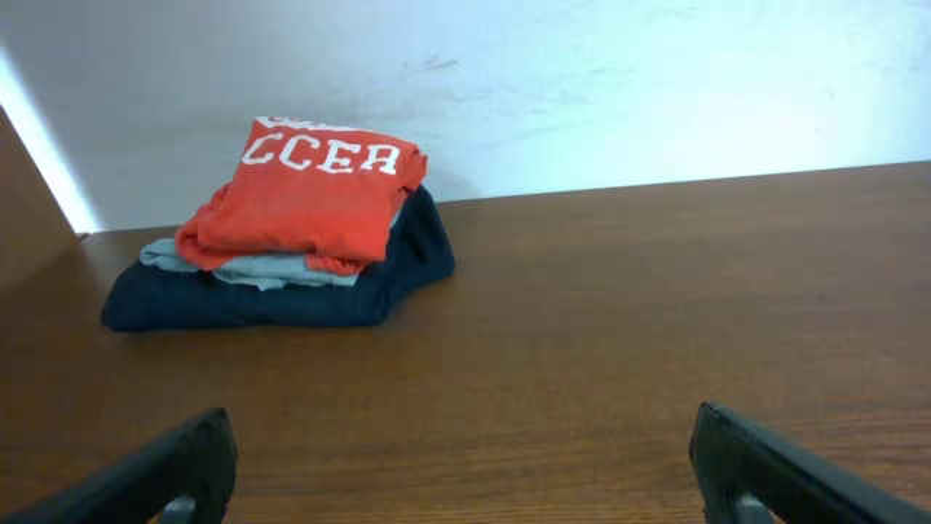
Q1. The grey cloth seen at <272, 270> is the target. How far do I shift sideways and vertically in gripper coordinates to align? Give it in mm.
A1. The alignment correction needed for the grey cloth seen at <272, 270> in the tool frame is 163 mm to the left and 107 mm down.

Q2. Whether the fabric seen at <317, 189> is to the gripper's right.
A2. no

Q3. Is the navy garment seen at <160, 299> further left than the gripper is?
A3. yes

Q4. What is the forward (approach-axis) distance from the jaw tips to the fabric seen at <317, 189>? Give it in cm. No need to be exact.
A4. About 31 cm along the axis.

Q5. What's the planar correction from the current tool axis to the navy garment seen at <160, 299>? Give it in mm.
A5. Go 270 mm to the left and 138 mm down.

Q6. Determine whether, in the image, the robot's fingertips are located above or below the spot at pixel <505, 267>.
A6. The robot's fingertips appear below the spot at pixel <505, 267> in the image.

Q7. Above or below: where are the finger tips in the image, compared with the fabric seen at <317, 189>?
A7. In the image, the finger tips are below the fabric seen at <317, 189>.

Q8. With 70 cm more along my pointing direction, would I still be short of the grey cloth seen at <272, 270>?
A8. no

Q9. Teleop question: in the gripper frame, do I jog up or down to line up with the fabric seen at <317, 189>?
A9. In the gripper frame, pointing straight at the fabric seen at <317, 189> requires the gripper to move down.

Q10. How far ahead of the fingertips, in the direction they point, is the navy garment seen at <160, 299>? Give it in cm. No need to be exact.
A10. Approximately 29 cm.

